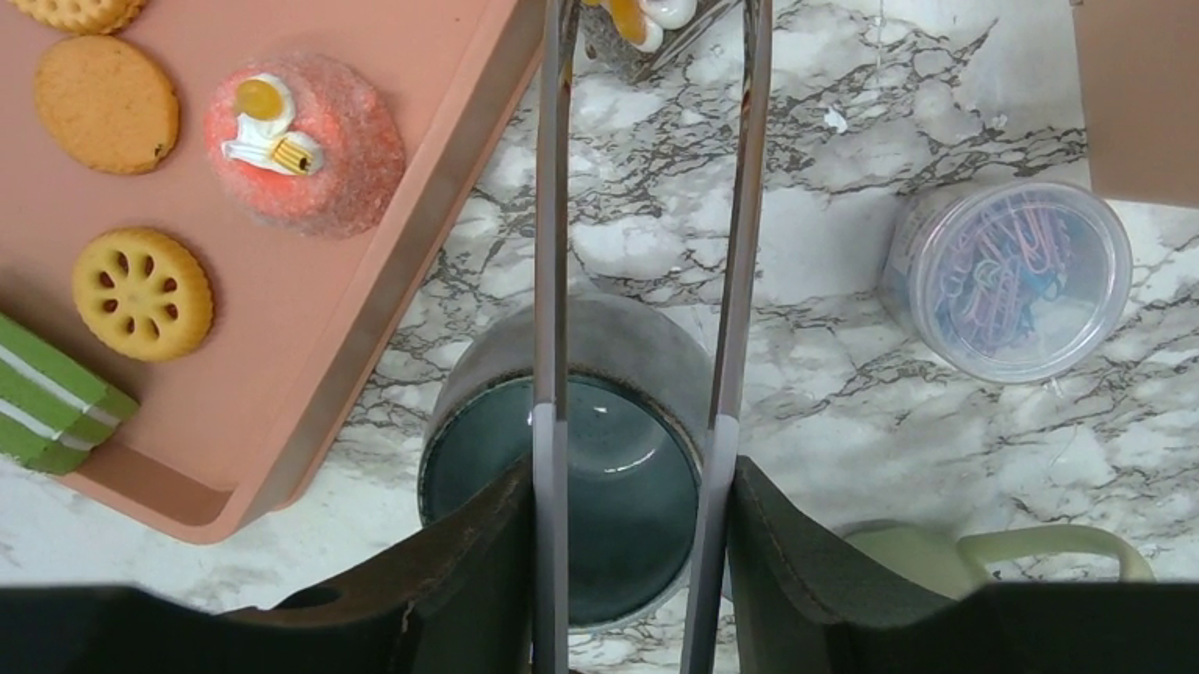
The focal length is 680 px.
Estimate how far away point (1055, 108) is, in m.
0.225
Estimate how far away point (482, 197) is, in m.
0.241
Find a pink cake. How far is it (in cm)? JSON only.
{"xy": [329, 204], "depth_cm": 20.0}
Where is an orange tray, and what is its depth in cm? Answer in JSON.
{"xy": [208, 460], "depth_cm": 25.5}
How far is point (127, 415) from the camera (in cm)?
24.2
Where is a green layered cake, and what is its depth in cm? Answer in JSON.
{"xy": [61, 407], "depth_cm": 21.8}
